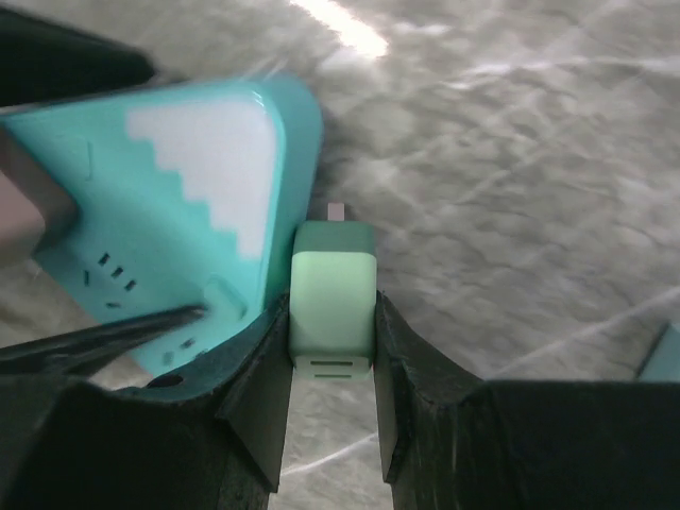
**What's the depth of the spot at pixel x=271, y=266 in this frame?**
Its depth is about 133 mm.

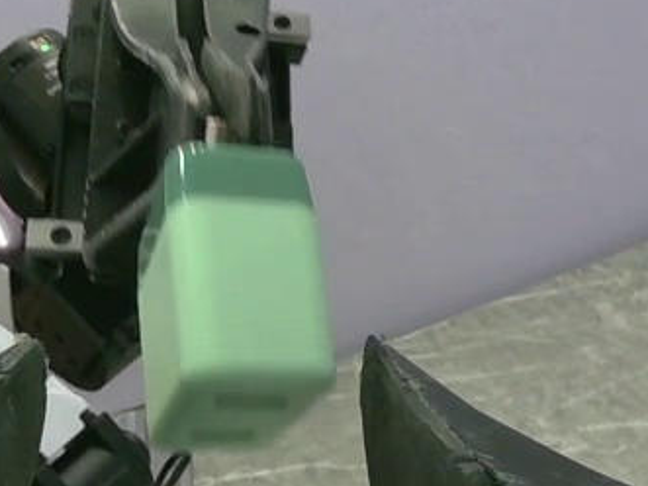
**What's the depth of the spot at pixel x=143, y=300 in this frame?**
Its depth is about 149 mm.

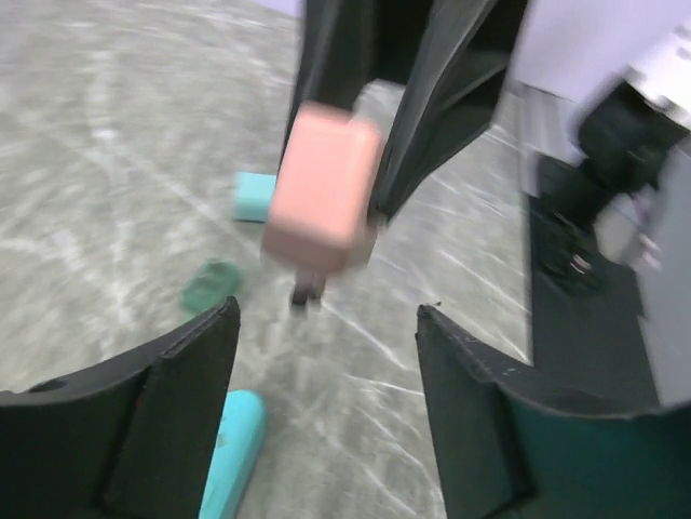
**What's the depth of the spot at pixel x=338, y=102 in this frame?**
Its depth is about 129 mm.

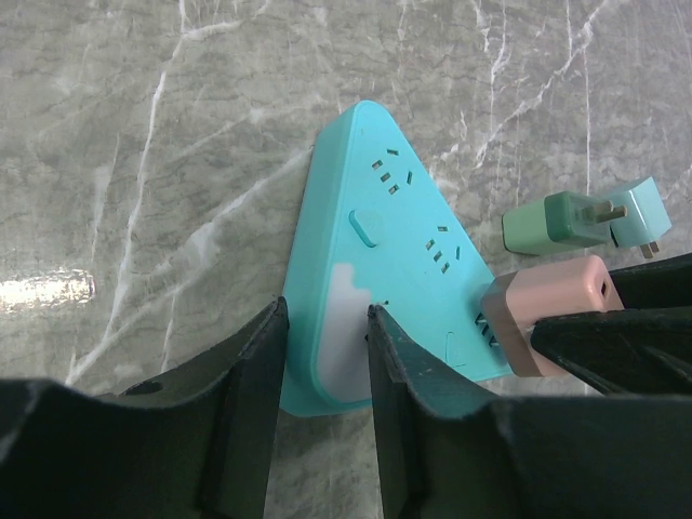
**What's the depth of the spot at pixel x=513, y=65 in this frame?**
Its depth is about 301 mm.

